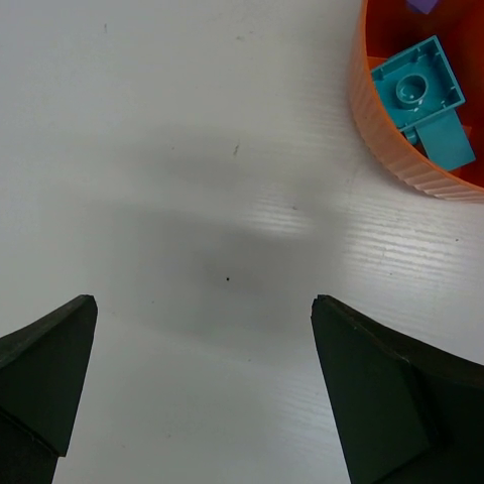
As a diptych made by cutting this image in two, which panel shows the tiny blue lego at pixel (416, 85), right or left?
=> Right
Pushing the tiny blue lego at pixel (416, 85) leftward: does that bring it nearer the image centre?
=> Yes
